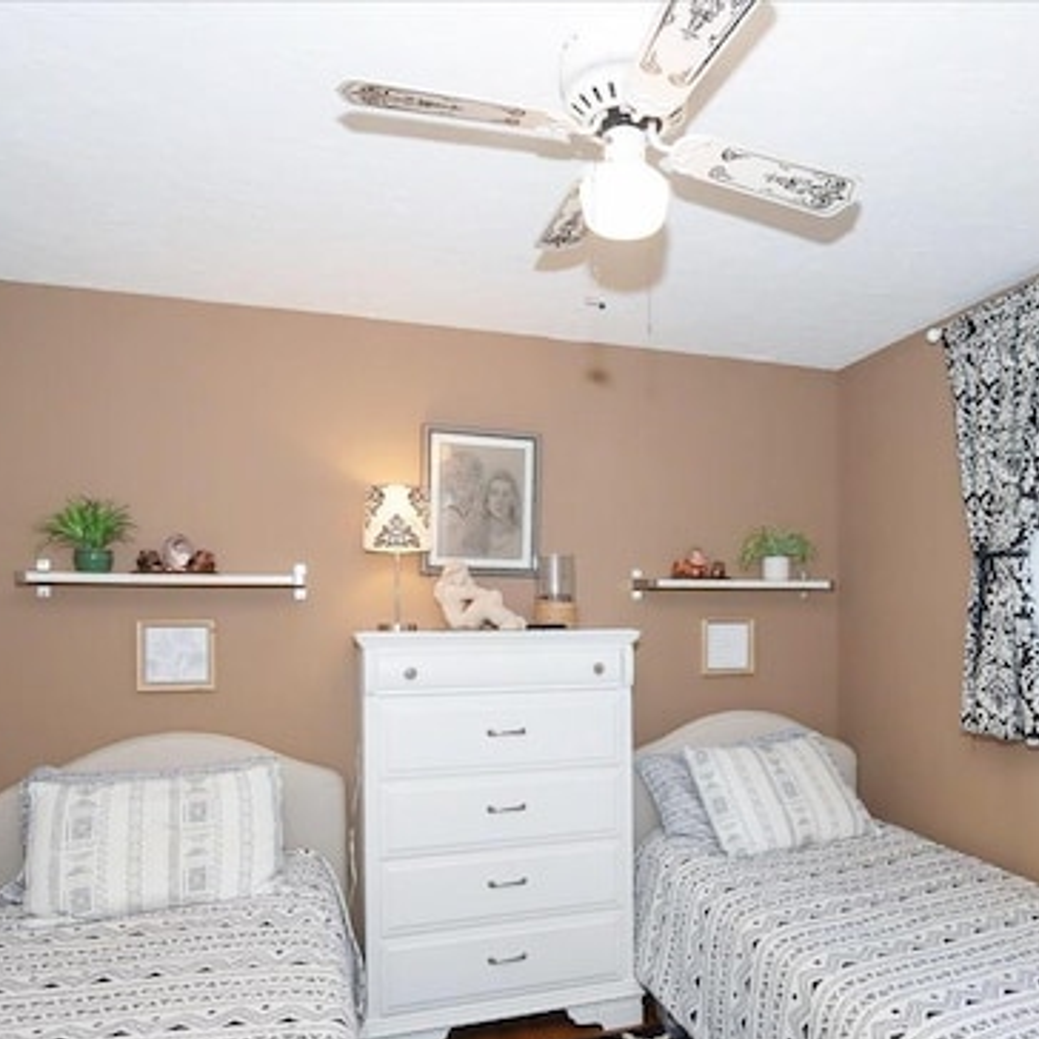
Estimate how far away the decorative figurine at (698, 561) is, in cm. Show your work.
Opposite edges: (671, 566), (727, 568)
Physical size ≈ 22.3 cm
Apparent size = √((727 − 671)² + (568 − 566)²) = 56 px
Focal length ≈ 830 px
Distance = focal length × physical size ÷ apparent size = 830 × 22.3 ÷ 56 = 330.5 cm
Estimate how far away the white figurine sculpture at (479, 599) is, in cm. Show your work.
Opposite edges: (444, 564), (525, 628)
Physical size ≈ 35.2 cm
Apparent size = √((525 − 444)² + (628 − 564)²) = 103 px
Distance = focal length × physical size ÷ apparent size = 830 × 35.2 ÷ 103 = 283.7 cm
